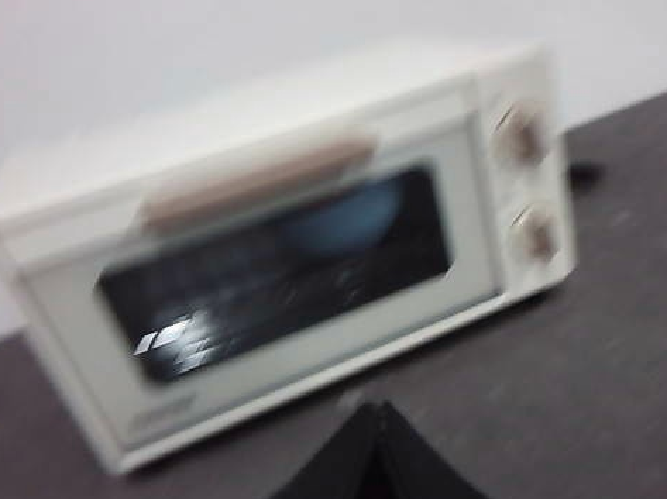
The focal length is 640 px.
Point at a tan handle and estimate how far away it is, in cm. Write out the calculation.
Position in the image: (226, 193)
Edges: (144, 217), (373, 148)
Span in pixels = √((373 − 144)² + (217 − 148)²) = 239 px
Actual span ≈ 13.9 cm
Distance = focal length × actual span / span in pixels = 640 × 13.9 / 239 = 37.2 cm
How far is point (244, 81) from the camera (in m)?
0.681
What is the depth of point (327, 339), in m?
0.436
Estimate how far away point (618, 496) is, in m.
0.355
